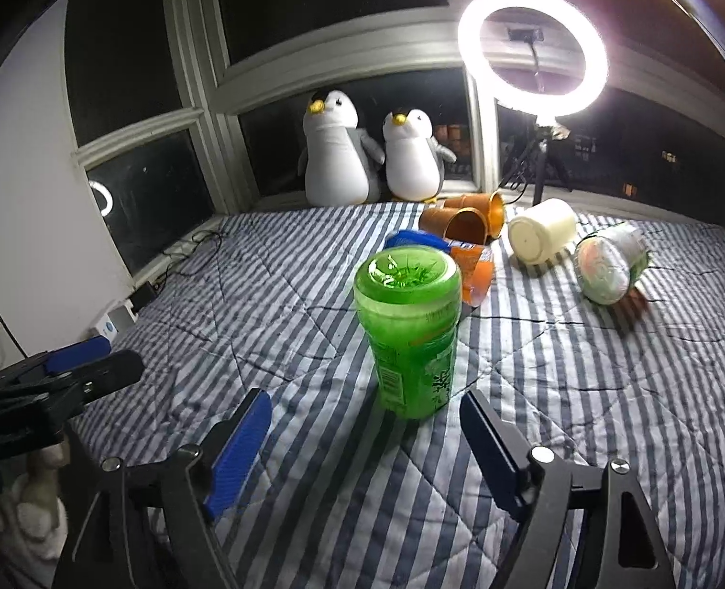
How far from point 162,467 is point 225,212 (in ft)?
3.106

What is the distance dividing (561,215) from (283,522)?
1.551ft

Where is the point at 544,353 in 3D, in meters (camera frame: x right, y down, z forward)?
(0.177, 0.054, 0.243)

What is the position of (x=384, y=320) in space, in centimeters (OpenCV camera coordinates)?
(1.3, 1.4, 16.6)

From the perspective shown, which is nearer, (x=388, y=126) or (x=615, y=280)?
(x=615, y=280)

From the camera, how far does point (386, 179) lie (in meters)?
0.670

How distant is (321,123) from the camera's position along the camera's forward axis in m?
0.568

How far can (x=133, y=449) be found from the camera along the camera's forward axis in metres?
0.222

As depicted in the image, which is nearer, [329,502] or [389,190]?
[329,502]

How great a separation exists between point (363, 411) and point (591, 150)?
0.758 meters

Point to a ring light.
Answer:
[533, 47]

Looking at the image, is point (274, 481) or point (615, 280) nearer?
point (274, 481)

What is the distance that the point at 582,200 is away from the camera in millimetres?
542

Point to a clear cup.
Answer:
(609, 262)

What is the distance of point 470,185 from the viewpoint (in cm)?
66.1

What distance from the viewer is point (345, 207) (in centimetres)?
63.8

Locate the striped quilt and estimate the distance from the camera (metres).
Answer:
(578,389), 0.201 metres

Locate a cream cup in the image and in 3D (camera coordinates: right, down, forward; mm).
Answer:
(543, 236), at (232, -79, 325)

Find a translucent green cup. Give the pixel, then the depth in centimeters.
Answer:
(409,334), 16.6 centimeters

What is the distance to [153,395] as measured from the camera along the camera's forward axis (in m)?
0.287

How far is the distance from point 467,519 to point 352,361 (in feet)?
0.593

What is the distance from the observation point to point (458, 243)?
0.312m
